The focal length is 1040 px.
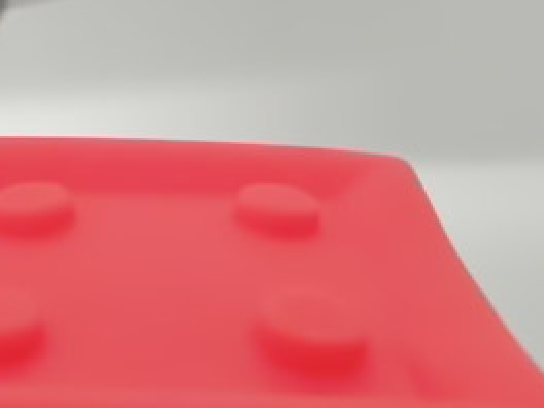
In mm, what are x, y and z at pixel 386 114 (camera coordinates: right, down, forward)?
(25, -20, 230)

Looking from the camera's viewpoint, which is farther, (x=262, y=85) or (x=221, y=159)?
(x=262, y=85)

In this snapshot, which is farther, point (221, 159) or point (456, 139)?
point (456, 139)

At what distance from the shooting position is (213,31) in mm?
220

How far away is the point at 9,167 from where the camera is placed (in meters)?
0.101

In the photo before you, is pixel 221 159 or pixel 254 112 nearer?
pixel 221 159

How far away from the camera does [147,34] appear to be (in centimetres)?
21.9

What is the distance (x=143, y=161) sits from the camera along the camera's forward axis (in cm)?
10.4

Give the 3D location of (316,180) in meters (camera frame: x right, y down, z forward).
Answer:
(0.004, -0.002, 0.107)

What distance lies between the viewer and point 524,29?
0.227 metres

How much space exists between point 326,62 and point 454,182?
4.0 centimetres

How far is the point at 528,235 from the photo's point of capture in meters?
0.243

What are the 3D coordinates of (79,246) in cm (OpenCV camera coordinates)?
(-1.7, 0.4, 8.9)

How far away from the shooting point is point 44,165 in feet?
0.335

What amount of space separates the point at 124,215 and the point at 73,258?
10mm

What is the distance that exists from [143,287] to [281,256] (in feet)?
0.045

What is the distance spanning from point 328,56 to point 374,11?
0.013 metres

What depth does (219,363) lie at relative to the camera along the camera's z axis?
0.074 m

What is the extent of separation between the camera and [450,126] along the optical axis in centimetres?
23.3

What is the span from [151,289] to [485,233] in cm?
16.9
